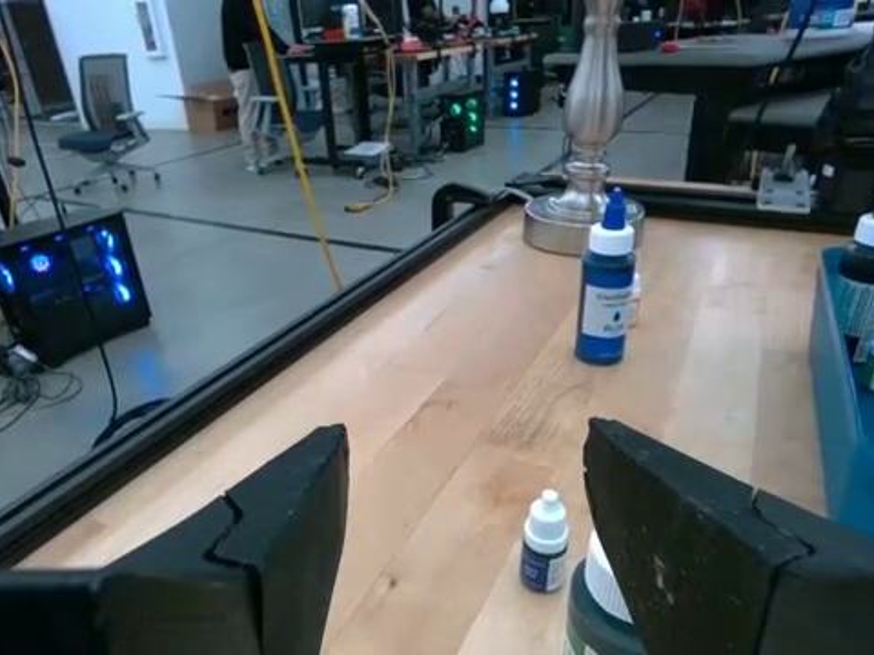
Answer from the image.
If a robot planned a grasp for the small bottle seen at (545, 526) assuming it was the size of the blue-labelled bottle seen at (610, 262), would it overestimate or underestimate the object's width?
overestimate
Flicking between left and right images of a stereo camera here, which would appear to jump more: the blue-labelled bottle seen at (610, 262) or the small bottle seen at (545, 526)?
the small bottle
